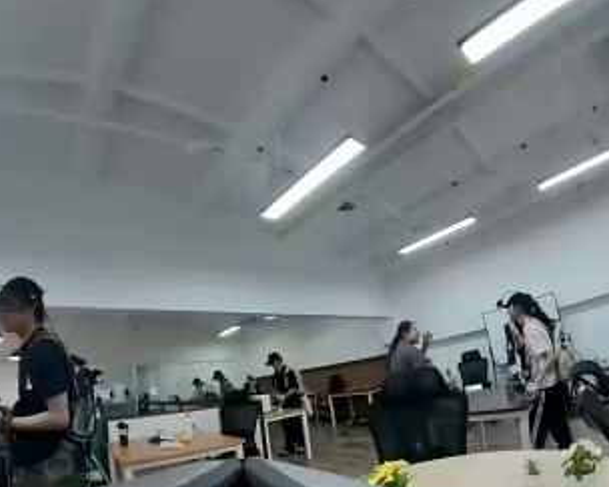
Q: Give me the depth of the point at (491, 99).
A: The point at (491, 99) sits about 2.883 metres away.
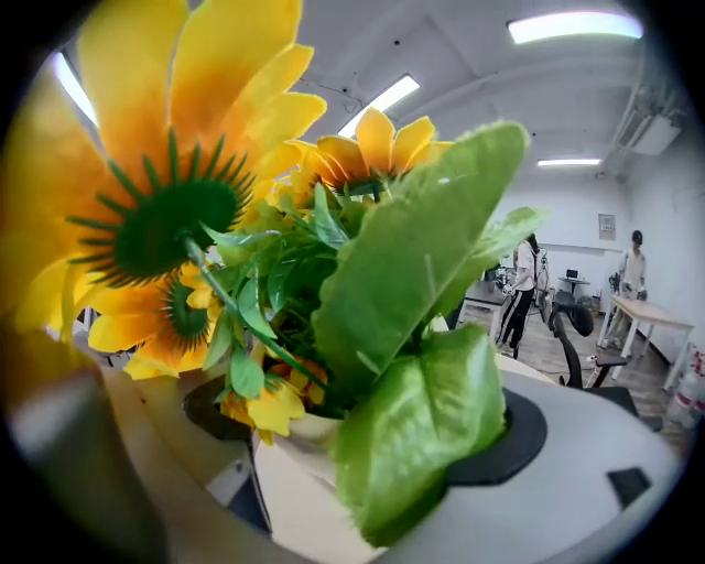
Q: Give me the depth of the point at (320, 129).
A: The point at (320, 129) sits about 2.504 metres away.
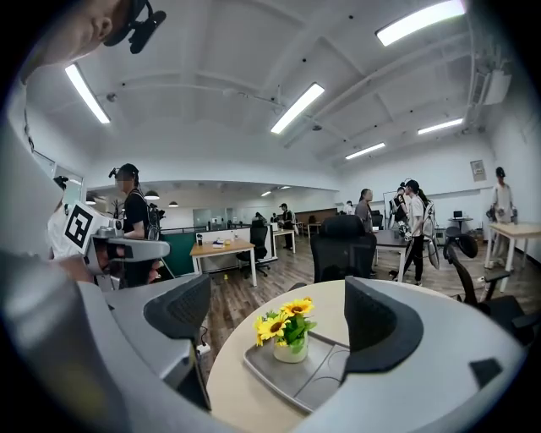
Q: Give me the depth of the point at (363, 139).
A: The point at (363, 139) sits about 3.230 metres away.
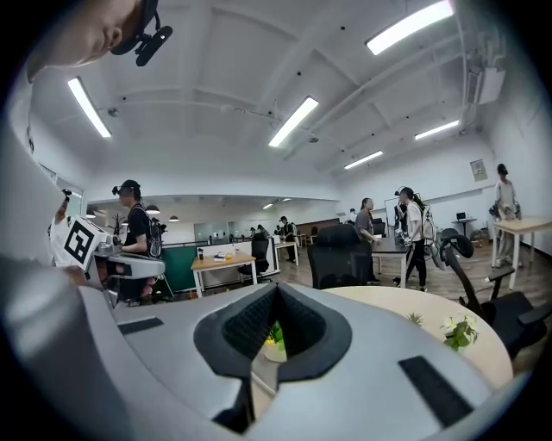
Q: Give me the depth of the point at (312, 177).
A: The point at (312, 177) sits about 4.662 metres away.
